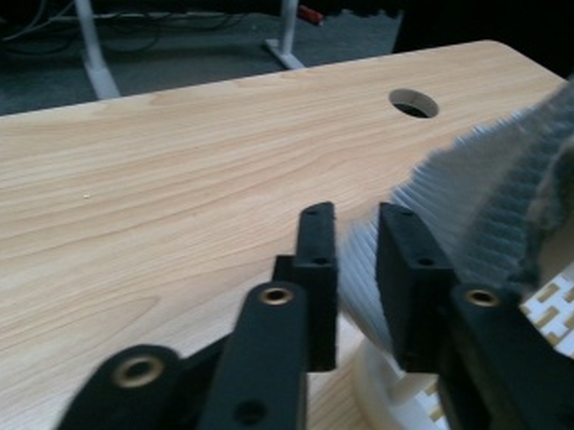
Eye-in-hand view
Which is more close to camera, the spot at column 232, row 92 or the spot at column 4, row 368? The spot at column 4, row 368
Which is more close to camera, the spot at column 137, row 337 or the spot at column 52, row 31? The spot at column 137, row 337
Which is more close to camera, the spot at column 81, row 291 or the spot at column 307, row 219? The spot at column 307, row 219
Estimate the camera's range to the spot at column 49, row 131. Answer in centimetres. 26.8 centimeters
